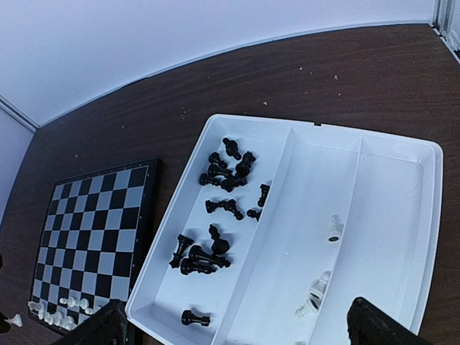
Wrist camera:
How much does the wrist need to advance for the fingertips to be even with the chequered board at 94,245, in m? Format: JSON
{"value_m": 0.203}
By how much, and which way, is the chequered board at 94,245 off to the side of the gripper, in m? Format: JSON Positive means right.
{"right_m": -0.207}
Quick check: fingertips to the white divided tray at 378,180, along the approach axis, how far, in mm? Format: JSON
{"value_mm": 166}
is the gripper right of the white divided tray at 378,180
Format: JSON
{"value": false}
